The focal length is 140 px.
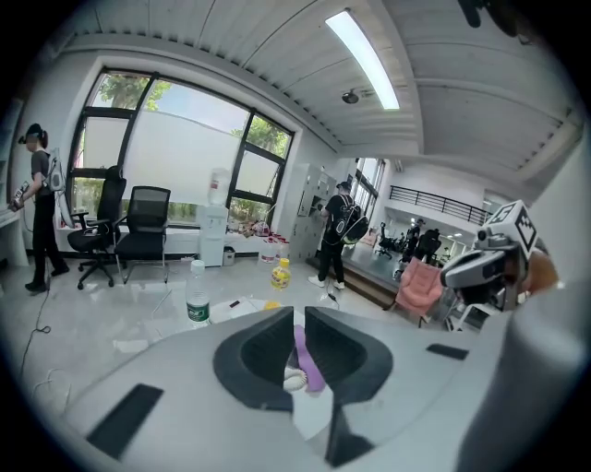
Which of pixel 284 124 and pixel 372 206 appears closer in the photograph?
pixel 284 124

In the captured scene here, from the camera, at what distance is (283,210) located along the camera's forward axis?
2.59 meters

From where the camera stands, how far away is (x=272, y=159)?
2475 mm

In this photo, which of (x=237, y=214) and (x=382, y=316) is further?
(x=237, y=214)

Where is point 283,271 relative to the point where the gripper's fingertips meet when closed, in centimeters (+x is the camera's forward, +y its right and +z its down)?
(34.7, -5.5, 6.3)

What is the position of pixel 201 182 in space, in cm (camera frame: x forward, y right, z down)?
(185.9, -150.0, -85.1)

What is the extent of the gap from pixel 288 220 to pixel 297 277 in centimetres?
100.1

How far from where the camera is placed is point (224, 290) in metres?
1.44

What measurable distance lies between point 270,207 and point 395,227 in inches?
295.64

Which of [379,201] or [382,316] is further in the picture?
[379,201]

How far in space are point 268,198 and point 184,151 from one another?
167.2 centimetres

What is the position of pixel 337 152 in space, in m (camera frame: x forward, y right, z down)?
(3.104, 1.010, -2.122)

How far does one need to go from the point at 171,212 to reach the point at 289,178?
2.10 metres

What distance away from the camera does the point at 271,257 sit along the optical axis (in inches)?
83.74

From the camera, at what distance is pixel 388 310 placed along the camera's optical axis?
181.3cm

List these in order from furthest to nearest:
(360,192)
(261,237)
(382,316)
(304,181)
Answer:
(360,192)
(261,237)
(304,181)
(382,316)

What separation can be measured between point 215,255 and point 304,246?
1.62 metres

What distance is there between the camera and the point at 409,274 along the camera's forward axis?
1790mm

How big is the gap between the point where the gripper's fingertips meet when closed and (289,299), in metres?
1.70

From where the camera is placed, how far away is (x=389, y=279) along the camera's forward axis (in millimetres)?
2404

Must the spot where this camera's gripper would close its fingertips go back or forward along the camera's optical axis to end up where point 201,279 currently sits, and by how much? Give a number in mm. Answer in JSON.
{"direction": "forward", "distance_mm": 186}

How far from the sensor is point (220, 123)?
1.70 metres

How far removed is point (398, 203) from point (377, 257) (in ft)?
15.11

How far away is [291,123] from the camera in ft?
7.27

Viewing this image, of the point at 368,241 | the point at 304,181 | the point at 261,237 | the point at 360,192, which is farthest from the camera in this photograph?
the point at 368,241

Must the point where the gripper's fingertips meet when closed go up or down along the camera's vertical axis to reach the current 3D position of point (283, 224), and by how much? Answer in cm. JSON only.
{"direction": "up", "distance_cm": 28.5}

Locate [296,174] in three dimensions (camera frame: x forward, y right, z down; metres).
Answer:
(2.404, -0.005, -1.136)
